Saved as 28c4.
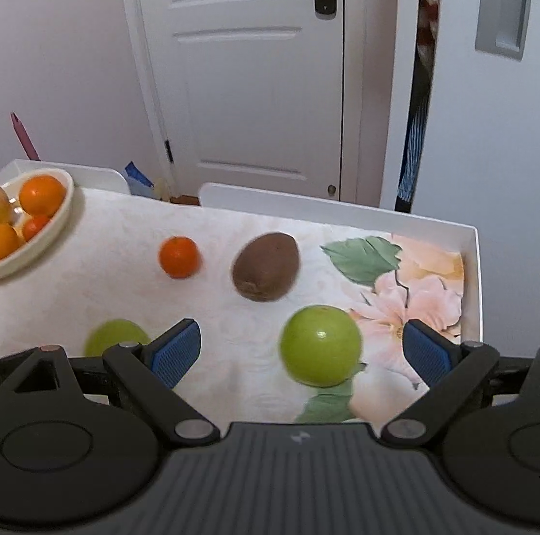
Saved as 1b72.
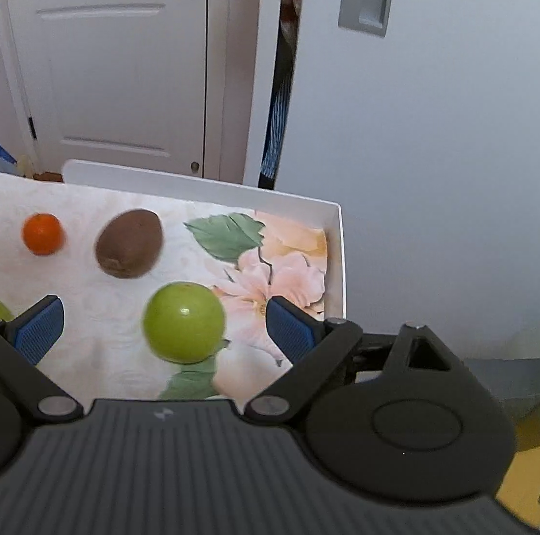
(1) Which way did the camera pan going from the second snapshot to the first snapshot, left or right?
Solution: left
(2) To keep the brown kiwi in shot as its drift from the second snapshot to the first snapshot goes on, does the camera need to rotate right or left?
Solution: right
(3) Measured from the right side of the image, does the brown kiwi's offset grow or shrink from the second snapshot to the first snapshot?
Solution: shrink
